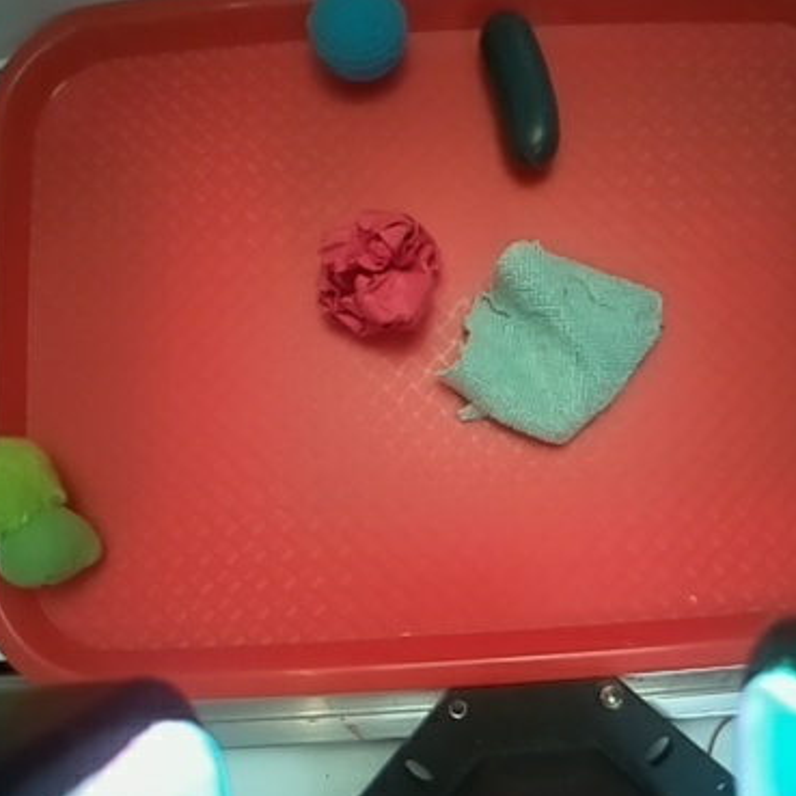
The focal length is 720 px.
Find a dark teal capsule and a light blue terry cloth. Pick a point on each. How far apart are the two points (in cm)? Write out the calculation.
Dark teal capsule: at (520, 91), depth ≈ 29.8 cm
Light blue terry cloth: at (553, 341), depth ≈ 29.7 cm
Difference across the image ≈ 10.9 cm
Depth difference = 29.8 - 29.7 = 0.1 cm
Total distance = √(difference across the image² + depth difference²) = √(10.9² + 0.1²) = 10.9 cm
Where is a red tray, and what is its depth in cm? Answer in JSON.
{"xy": [482, 639], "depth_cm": 29.1}
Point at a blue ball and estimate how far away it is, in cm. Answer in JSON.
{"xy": [361, 29], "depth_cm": 29.2}
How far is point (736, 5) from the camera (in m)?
0.31
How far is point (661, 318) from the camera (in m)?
0.30
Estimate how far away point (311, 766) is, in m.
0.30
